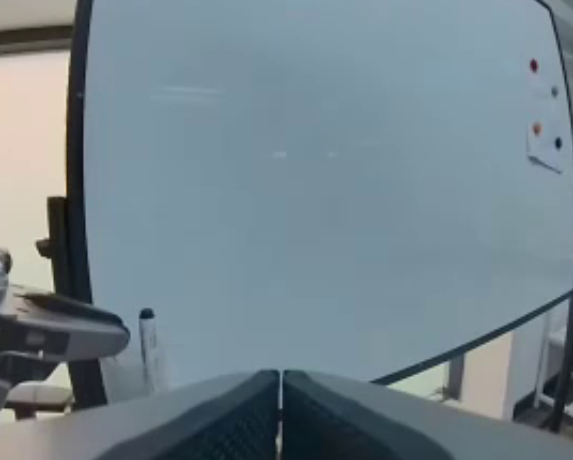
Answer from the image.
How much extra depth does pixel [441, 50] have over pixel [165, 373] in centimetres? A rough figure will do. 16cm.
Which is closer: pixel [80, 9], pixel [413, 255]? Pixel [80, 9].
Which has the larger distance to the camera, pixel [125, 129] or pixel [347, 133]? Pixel [347, 133].
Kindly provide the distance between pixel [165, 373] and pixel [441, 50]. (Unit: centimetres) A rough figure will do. 70cm.
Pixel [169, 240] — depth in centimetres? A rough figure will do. 37cm.
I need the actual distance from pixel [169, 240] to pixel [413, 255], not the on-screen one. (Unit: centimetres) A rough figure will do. 37cm.
